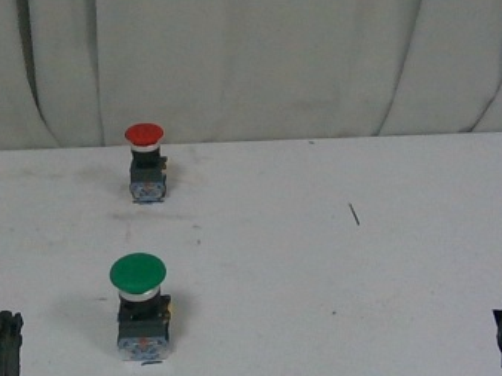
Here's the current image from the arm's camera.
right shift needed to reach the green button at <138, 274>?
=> No.
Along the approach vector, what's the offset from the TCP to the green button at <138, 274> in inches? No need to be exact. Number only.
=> 9
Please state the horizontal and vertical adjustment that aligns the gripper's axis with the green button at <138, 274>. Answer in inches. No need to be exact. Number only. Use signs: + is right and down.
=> -2, 7
